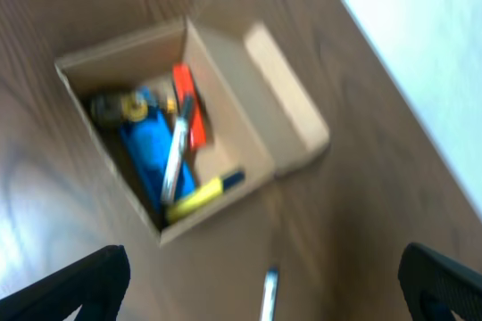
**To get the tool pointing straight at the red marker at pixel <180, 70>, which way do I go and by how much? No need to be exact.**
left: 0.10 m; up: 0.02 m

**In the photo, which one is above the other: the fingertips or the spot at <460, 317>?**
the fingertips

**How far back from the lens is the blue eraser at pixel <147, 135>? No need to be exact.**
0.35 m

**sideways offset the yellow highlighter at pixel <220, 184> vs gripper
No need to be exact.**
left: 0.05 m

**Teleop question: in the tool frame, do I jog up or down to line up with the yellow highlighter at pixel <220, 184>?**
down

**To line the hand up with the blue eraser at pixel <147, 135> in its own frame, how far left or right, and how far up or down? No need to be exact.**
left: 0.14 m; down: 0.05 m

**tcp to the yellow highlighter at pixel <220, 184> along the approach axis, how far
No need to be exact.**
0.25 m

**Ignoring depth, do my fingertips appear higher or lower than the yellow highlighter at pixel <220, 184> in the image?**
lower

